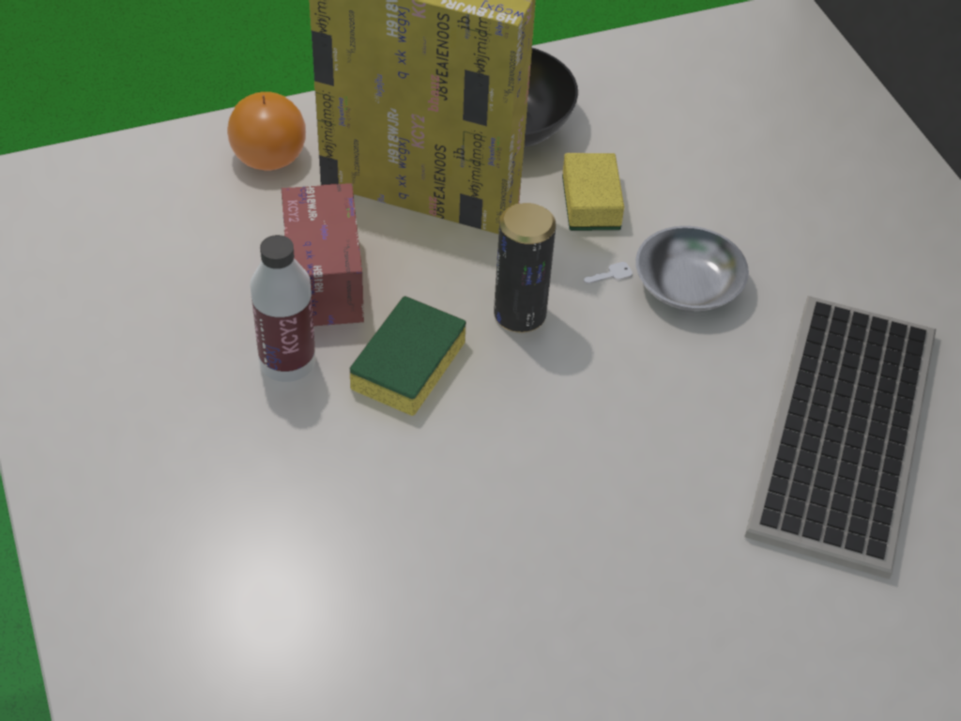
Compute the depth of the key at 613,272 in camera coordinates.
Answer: 154 cm.
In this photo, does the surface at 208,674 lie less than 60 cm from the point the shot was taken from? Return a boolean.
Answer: False
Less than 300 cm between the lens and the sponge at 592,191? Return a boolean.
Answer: True
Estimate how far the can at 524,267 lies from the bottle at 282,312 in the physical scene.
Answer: 23 cm.
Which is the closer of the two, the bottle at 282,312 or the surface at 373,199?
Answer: The bottle at 282,312.
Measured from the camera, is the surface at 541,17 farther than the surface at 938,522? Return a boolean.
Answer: True
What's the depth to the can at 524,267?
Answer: 141 cm.
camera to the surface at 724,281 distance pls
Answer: 154 cm.
